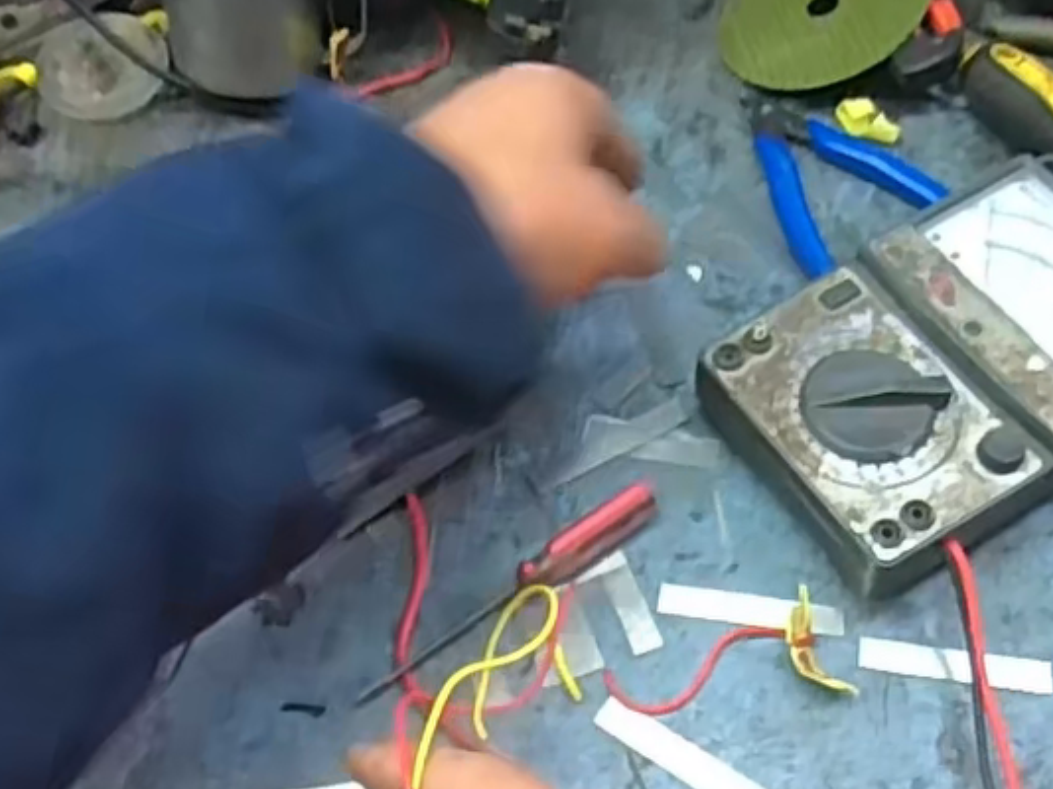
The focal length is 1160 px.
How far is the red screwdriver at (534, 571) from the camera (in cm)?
40.3
